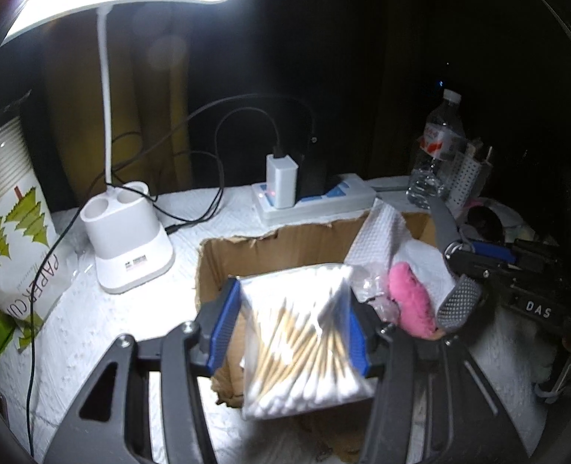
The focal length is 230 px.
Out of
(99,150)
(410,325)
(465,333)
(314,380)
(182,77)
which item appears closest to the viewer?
(314,380)

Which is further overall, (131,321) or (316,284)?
(131,321)

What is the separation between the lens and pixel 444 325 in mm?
137

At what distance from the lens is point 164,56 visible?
0.821ft

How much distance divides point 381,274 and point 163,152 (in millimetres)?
427

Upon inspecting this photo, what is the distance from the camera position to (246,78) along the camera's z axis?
38.1 centimetres

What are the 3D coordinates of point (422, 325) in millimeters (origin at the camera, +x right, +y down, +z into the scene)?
(115, 79, 154)

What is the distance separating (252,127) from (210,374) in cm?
45.9

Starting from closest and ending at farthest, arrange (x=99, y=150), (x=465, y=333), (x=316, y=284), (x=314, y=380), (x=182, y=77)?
(x=314, y=380), (x=316, y=284), (x=465, y=333), (x=99, y=150), (x=182, y=77)

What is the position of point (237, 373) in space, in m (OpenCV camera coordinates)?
(-0.039, 0.115, 0.155)

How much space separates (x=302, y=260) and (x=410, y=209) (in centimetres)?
26.6

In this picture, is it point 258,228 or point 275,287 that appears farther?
point 258,228

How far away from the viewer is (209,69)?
332mm

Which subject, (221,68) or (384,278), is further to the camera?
(221,68)

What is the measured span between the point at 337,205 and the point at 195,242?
0.200 m

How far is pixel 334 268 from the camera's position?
0.114 m

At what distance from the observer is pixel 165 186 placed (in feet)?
1.436

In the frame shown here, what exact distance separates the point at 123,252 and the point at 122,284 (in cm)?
4.4

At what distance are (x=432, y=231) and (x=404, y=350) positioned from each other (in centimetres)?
22.7

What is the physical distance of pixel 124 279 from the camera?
0.196 m

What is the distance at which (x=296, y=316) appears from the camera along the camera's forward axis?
0.099 metres

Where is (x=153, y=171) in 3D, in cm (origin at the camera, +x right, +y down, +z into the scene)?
(-27.3, -12.3, 40.2)

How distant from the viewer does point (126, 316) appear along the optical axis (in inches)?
6.92
